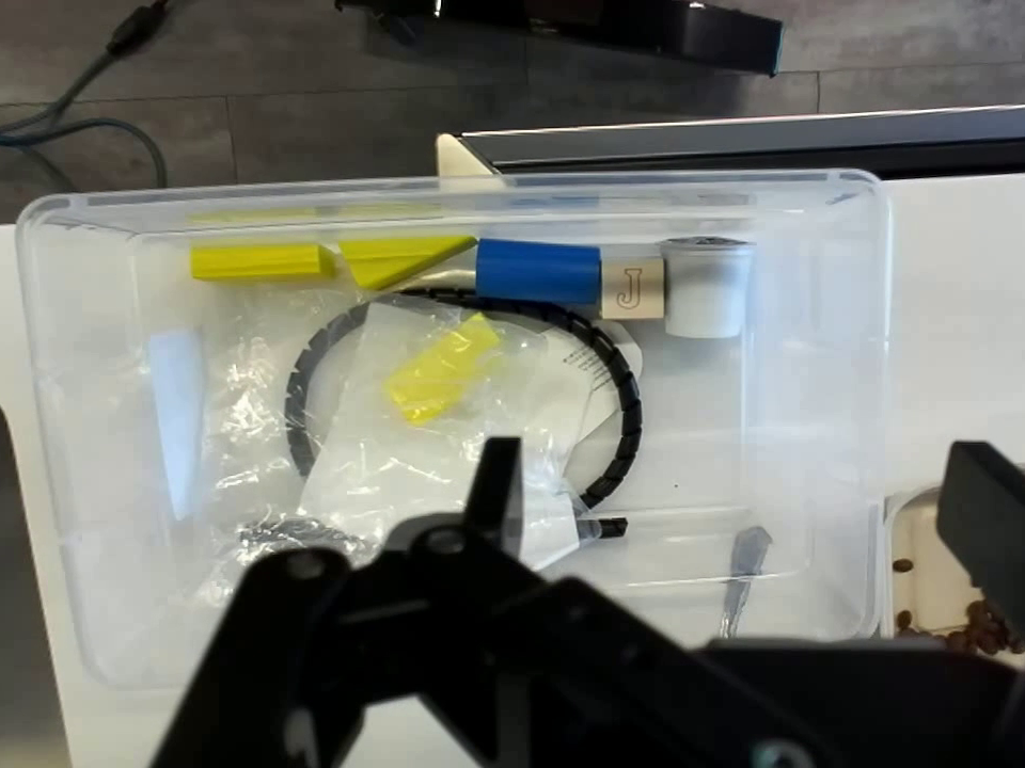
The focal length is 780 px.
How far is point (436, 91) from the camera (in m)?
1.270
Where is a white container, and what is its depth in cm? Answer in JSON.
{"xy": [765, 398], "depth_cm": 43.0}
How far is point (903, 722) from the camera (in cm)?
8.4
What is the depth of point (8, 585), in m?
0.435
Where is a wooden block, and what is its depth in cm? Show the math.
Position in the image: (632, 275)
Endpoints: (602, 289), (663, 289)
Size in pixels = 663 − 602 = 61 px
Real size ≈ 3.1 cm
Distance = focal length × real size ÷ size in pixels = 780 × 3.1 ÷ 61 = 39.6 cm
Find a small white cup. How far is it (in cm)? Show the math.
Position in the image: (708, 262)
Endpoints: (707, 237), (707, 338)
Size in pixels = 338 − 237 = 101 px
Real size ≈ 5.2 cm
Distance = focal length × real size ÷ size in pixels = 780 × 5.2 ÷ 101 = 40.2 cm
